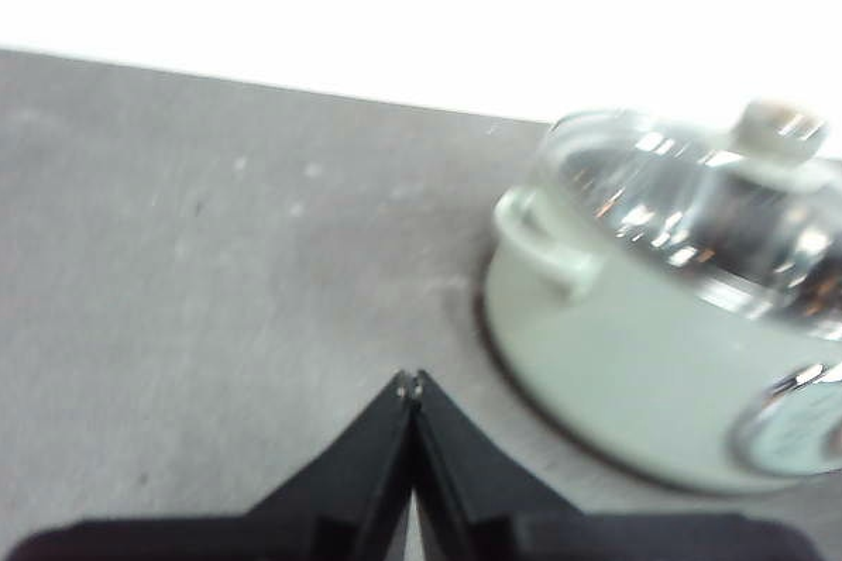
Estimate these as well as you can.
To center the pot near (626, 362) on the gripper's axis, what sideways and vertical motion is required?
To line the gripper up with the pot near (626, 362) in its own frame, it should move 112 millimetres to the right and 93 millimetres down.

